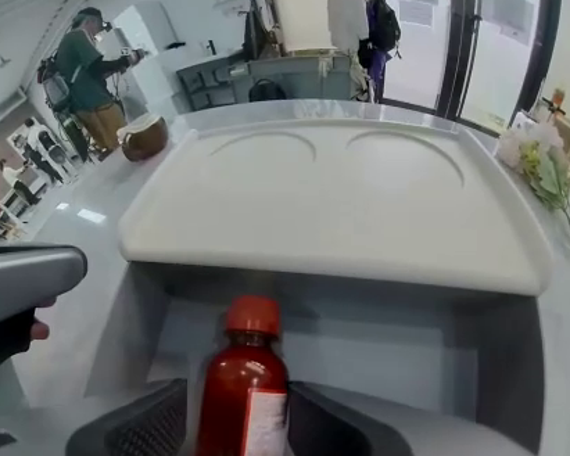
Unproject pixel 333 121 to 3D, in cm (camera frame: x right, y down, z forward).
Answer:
(4.0, -8.5, 16.8)

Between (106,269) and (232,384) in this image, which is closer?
(232,384)

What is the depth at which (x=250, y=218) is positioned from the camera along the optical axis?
4.20 inches

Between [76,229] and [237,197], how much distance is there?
0.33 meters

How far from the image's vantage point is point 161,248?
0.10m

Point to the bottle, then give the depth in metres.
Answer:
(240,402), 0.066 metres

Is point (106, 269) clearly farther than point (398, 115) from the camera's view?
No

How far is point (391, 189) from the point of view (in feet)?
0.39

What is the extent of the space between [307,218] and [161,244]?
76mm

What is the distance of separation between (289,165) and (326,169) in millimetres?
23

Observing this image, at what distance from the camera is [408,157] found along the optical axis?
141 millimetres

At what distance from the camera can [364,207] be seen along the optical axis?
0.11 meters

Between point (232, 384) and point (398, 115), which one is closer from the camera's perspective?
point (232, 384)

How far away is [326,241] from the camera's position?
0.09 metres

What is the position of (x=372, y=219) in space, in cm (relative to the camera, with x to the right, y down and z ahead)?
(4.2, -0.5, 10.3)

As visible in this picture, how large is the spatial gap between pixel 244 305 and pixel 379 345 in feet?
0.30

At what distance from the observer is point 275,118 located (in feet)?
1.29

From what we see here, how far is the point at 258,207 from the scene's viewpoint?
0.368ft
